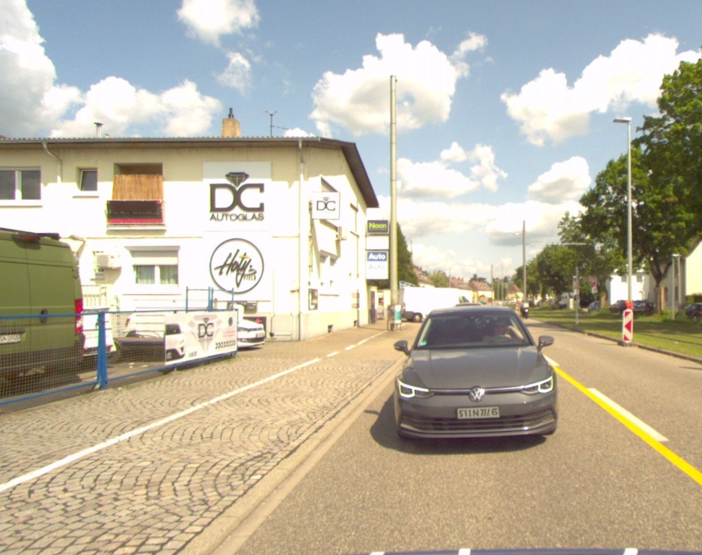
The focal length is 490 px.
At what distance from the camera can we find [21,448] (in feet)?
21.0

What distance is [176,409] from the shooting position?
806 centimetres

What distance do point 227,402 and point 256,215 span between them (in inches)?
459

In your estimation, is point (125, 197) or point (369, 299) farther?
point (369, 299)

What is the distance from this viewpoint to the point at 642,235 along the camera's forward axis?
34739mm

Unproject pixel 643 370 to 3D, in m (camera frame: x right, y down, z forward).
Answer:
(6.58, 2.08, 9.81)

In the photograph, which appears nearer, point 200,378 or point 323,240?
point 200,378

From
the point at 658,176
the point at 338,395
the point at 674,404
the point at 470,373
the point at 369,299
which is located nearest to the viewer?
the point at 470,373

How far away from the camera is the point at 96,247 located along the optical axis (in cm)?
2066

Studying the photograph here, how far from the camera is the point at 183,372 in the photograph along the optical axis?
475 inches

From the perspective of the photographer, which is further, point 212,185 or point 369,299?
point 369,299

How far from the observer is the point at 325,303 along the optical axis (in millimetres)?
20721

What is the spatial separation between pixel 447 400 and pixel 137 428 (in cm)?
434

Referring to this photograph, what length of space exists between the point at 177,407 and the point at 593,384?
7.03m

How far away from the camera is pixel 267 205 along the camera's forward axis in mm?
19172

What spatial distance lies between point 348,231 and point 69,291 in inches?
553

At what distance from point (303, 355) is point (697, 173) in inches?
757

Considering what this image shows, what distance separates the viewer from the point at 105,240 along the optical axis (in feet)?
67.4

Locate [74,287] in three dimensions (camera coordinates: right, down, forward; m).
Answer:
(-4.53, 0.22, 9.83)

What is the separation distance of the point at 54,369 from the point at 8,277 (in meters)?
1.64

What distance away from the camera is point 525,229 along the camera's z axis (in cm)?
4986

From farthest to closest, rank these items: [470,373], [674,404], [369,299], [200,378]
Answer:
[369,299] → [200,378] → [674,404] → [470,373]

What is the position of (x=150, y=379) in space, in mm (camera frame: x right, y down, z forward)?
(-3525, 1916, 10187)
